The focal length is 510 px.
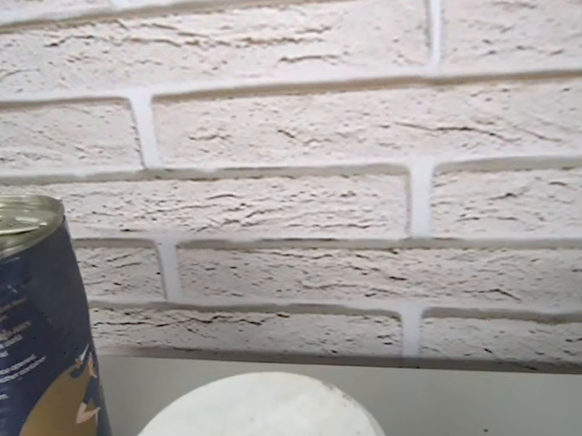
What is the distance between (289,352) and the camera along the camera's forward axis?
371 millimetres

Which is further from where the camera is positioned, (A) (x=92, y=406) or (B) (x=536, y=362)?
(B) (x=536, y=362)

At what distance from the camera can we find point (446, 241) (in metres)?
0.322

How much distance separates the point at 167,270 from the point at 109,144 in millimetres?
90

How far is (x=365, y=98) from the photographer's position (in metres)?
0.302

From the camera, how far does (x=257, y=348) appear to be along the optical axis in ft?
1.231

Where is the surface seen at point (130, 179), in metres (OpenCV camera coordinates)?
(-0.108, -0.024, 0.347)

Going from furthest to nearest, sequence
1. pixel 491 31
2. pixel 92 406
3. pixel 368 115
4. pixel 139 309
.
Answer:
pixel 139 309
pixel 368 115
pixel 491 31
pixel 92 406

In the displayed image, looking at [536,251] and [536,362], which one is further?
[536,362]

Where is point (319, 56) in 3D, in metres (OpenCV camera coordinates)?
(0.015, -0.086, 0.298)

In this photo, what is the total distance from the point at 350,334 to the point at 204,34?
20.6 centimetres

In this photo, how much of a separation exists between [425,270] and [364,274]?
3.9 cm

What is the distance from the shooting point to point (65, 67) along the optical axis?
32.8cm

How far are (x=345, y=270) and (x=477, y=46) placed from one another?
5.85 inches

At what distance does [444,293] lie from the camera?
33.3cm

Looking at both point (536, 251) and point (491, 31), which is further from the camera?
point (536, 251)

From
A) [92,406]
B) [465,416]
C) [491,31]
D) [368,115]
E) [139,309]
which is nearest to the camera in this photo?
[92,406]

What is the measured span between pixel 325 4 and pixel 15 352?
8.76 inches

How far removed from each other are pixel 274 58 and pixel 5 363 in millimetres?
207

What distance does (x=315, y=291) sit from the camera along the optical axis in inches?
13.82

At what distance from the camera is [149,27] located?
310mm

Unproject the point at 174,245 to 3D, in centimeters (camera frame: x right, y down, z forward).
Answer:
(-8.2, 1.9, 35.9)

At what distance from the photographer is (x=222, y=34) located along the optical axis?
30.4 cm
